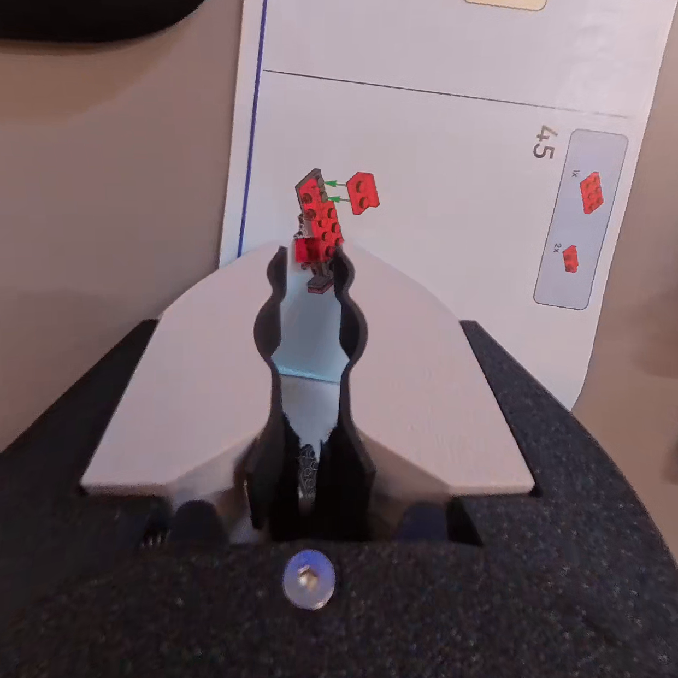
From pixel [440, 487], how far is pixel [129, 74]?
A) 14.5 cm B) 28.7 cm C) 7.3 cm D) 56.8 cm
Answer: A
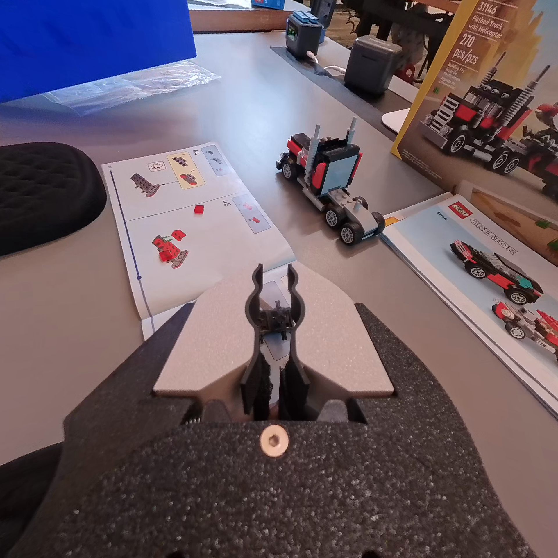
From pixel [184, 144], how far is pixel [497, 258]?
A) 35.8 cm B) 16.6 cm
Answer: A
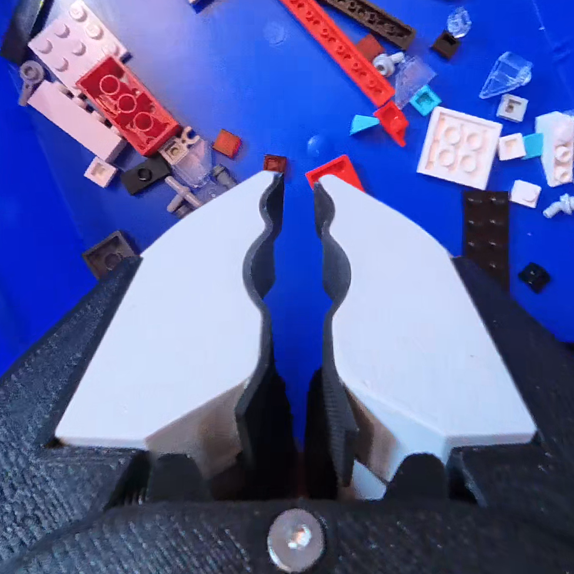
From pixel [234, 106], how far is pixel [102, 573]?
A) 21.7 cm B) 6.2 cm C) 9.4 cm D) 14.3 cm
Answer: D
